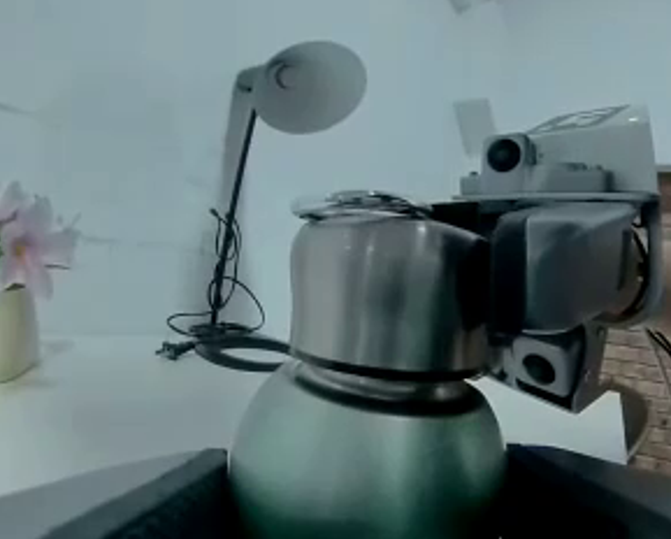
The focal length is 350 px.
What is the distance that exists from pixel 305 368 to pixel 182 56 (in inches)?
25.31

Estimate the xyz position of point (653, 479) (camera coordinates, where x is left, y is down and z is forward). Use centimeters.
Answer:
(-7.1, 4.8, 5.3)

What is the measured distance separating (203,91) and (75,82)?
0.692ft

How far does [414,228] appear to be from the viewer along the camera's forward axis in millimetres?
73

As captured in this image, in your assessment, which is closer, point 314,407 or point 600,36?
point 314,407

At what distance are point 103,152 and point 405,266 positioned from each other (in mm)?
553

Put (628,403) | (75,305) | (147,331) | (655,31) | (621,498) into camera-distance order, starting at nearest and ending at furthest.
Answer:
(621,498) → (75,305) → (147,331) → (628,403) → (655,31)

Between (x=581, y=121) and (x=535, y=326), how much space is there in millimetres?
150

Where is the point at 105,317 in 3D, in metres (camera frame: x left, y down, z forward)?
(0.341, 0.068, 0.474)

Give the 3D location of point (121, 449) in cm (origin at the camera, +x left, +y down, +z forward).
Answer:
(14.4, 11.7, 20.0)

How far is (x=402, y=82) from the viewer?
1.006 meters

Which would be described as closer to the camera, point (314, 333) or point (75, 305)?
point (314, 333)

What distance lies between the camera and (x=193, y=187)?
572 millimetres

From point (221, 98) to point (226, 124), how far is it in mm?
47

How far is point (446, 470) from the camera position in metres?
0.071

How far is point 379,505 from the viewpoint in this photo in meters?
0.068

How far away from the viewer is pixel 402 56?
1003 mm

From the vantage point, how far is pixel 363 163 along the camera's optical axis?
0.892m

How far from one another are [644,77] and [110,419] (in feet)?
5.673

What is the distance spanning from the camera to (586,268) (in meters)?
0.066

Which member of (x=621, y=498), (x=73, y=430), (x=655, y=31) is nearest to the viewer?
(x=621, y=498)

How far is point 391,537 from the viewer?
0.219ft

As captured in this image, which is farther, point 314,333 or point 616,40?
point 616,40
